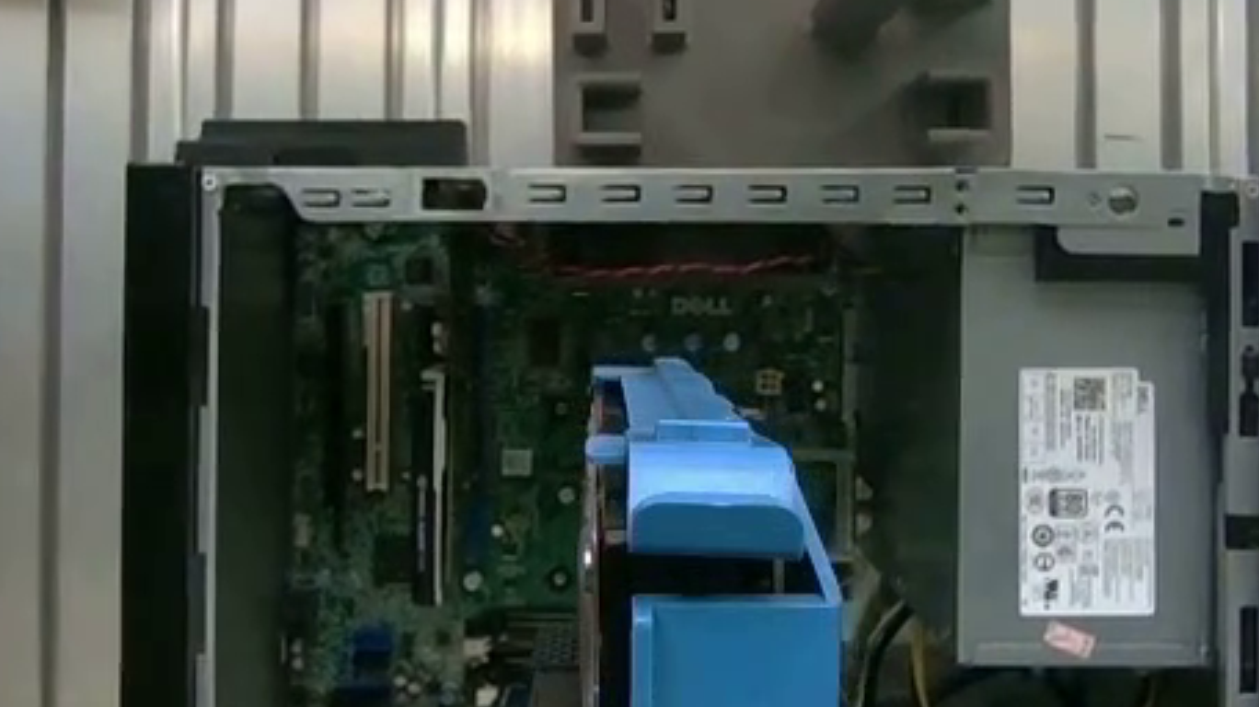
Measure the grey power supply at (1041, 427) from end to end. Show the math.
Physical size ≈ 13.2 cm
Opposite edges: (1038, 665), (1045, 245)
Size in pixels = sqrt((1045 - 1038)^2 + (665 - 245)^2) = 420 px
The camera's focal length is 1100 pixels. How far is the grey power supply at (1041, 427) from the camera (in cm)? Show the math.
Distance = focal length * physical size / size in pixels = 1100 * 13.2 / 420 = 34.6 cm
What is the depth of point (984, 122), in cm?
46.3
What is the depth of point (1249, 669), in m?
0.331
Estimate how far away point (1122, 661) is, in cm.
34.2
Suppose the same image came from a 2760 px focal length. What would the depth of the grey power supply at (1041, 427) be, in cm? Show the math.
Distance = focal length * physical size / size in pixels = 2760 * 13.2 / 420 = 86.7 cm
